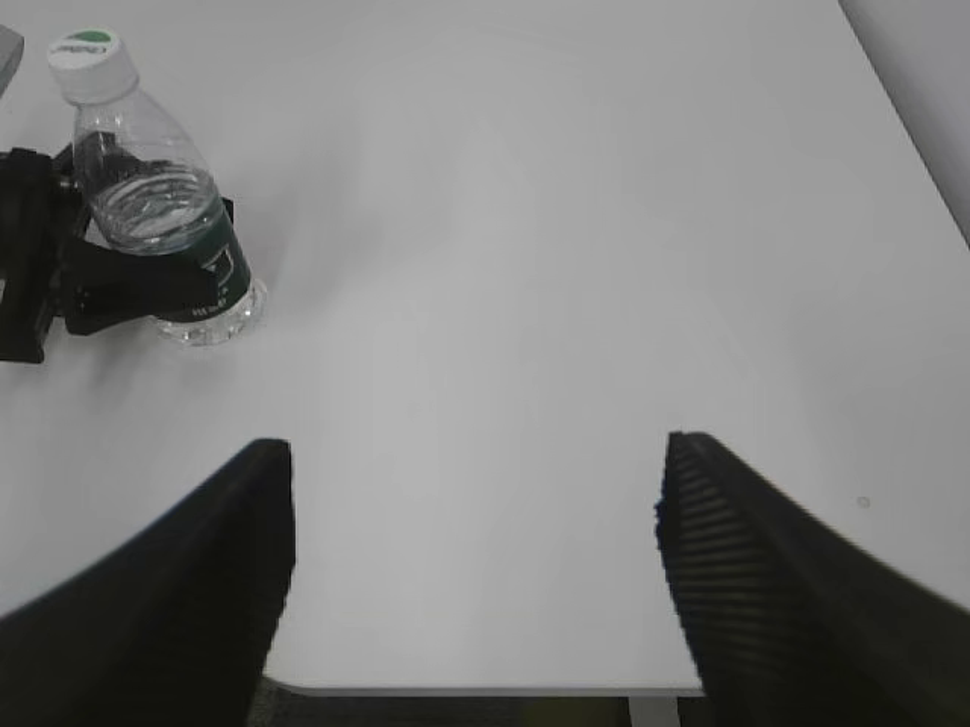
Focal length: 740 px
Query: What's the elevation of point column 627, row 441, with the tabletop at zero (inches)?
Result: Its height is 0.0 in.
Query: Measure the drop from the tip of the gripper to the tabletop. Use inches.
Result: I'd estimate 9.1 in.
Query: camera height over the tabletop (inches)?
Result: The camera is at 13.5 in.
